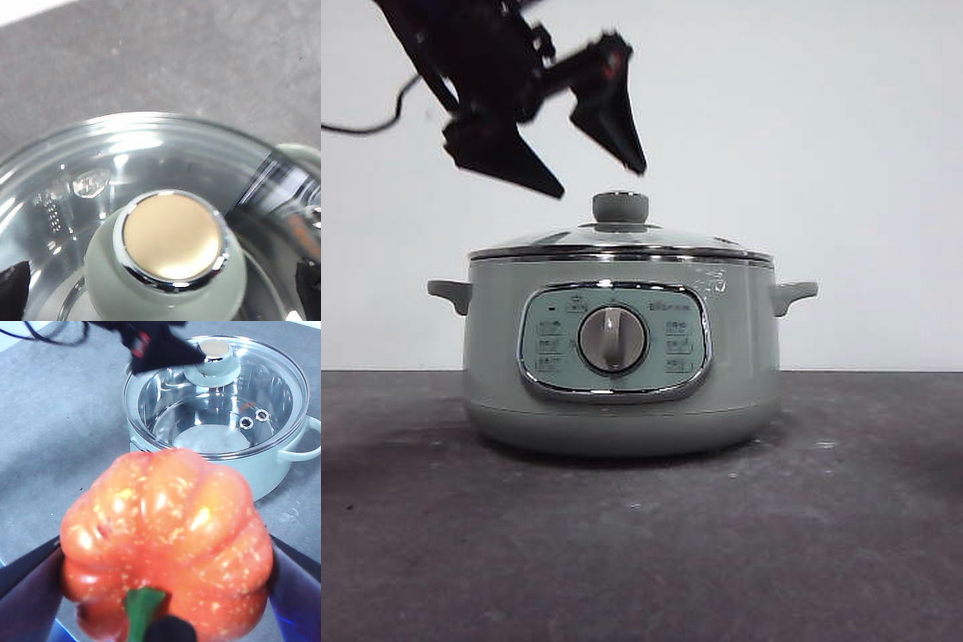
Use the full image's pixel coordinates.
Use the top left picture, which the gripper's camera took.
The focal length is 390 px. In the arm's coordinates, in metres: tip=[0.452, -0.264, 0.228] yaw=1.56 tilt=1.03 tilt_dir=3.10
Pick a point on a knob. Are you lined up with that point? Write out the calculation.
Knob: pixel (169, 275)
Where the gripper would land if lowered vertically: (161, 302)
Error right in the image ≈ 0.003 m
Error up in the image ≈ 0.008 m
Image right, in the arm's axes = (cos(yaw), sin(yaw)) = (cos(1.56), sin(1.56)) = (0.011, 1.000)
Image up, in the arm's axes = (-sin(yaw), cos(yaw)) = (-1.000, 0.011)
Move = error right · image right + error up · image up = 0.003 · (0.011, 1.000) + 0.008 · (-1.000, 0.011) = (-0.008, 0.003) m
Goal = tip + move = (0.452, -0.264) + (-0.008, 0.003) = (0.444, -0.261) m
Length of the move = √((-0.008)² + 0.003²) = 0.009 m
Lined up (within 0.02 m)? 0.009 < 0.02, so yes
